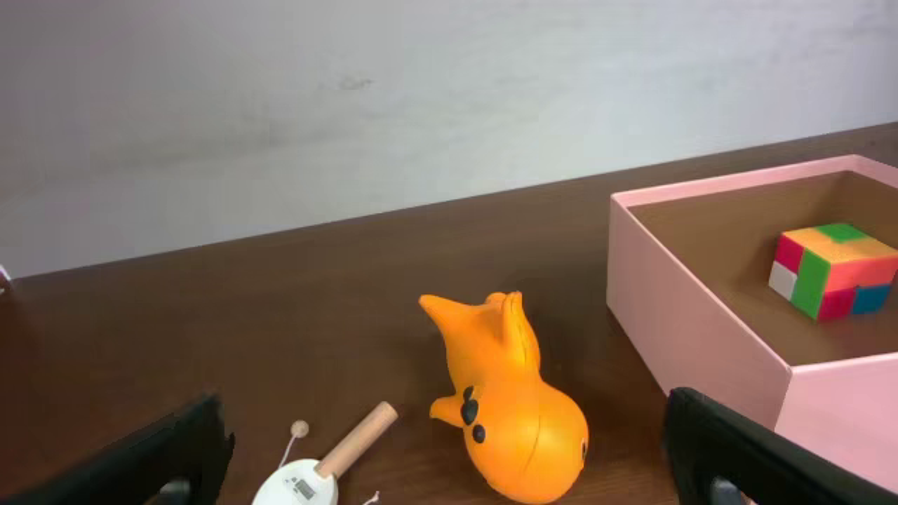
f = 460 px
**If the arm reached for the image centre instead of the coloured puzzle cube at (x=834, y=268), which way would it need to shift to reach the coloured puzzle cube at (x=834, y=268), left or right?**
Right.

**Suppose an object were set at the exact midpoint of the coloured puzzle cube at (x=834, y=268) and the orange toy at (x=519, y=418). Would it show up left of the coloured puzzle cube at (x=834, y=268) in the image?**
Yes.

